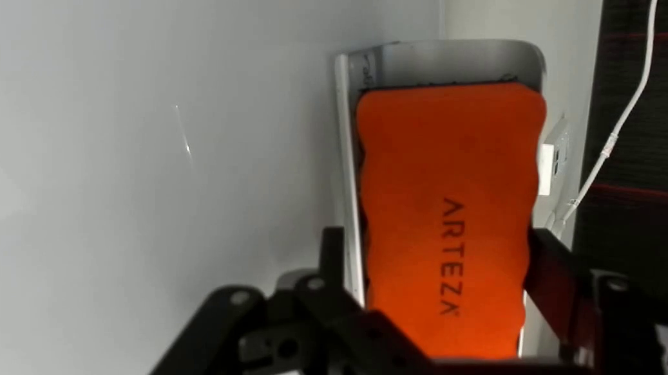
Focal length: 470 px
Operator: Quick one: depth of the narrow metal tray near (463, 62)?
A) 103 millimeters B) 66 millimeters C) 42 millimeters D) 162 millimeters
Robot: D
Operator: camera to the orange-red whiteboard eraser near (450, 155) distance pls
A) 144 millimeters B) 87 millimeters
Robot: A
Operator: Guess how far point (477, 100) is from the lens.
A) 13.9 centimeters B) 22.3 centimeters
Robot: A
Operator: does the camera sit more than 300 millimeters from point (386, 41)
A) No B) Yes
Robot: A
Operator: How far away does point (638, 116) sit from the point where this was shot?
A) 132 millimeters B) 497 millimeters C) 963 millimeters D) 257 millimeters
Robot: C
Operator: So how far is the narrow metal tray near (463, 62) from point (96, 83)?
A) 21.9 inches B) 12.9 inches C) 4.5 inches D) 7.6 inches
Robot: C
